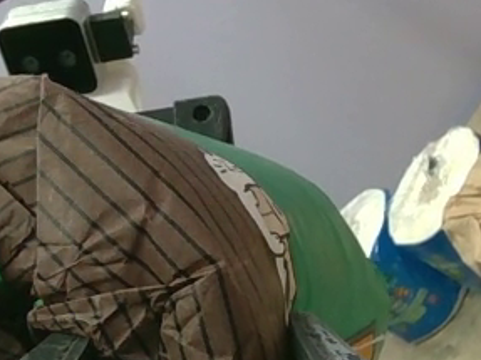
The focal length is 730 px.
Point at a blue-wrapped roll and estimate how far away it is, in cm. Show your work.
Position in the image: (424, 292)
Edge pixels: (344, 208), (441, 326)
Span in pixels = sqrt((441 - 344)^2 + (326 - 208)^2) = 153 px
True span: about 13.6 cm
Distance from the camera = focal length * true span / span in pixels = 730 * 13.6 / 153 = 64.9 cm
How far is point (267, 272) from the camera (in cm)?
13.0
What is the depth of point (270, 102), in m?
0.835
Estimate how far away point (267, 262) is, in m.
0.131
